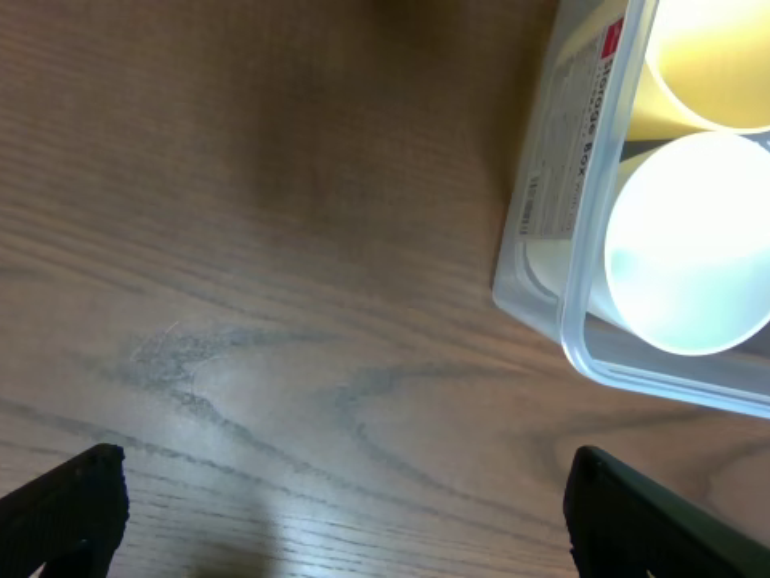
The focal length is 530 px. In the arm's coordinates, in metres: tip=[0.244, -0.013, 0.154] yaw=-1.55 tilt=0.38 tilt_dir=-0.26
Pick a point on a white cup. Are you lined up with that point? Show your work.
White cup: pixel (703, 241)
Spot straight below the gripper: (301, 331)
Gap right in the picture ~ 0.143 m
Gap up in the picture ~ 0.046 m
Picture right, in the arm's axes = (cos(yaw), sin(yaw)) = (cos(-1.55), sin(-1.55)) = (0.021, -1.000)
Picture up, in the arm's axes = (-sin(yaw), cos(yaw)) = (1.000, 0.021)
Move = gap right * picture right + gap up * picture up = 0.143 * (0.021, -1.000) + 0.046 * (1.000, 0.021) = (0.049, -0.142) m
New position = tip + move = (0.244, -0.013) + (0.049, -0.142) = (0.293, -0.155) m
Distance to move = sqrt(0.049**2 + (-0.142)**2) = 0.150 m
Lined up (within 0.02 m)? 0.150 >= 0.02, so no
